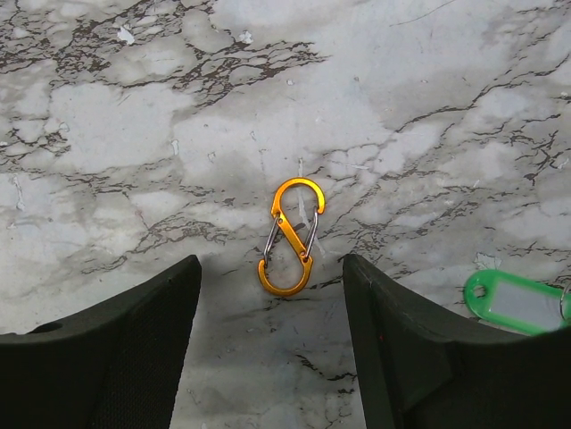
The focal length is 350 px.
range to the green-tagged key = 14.9 centimetres
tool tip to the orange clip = 1.4 centimetres
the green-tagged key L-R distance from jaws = right by 11.1 centimetres
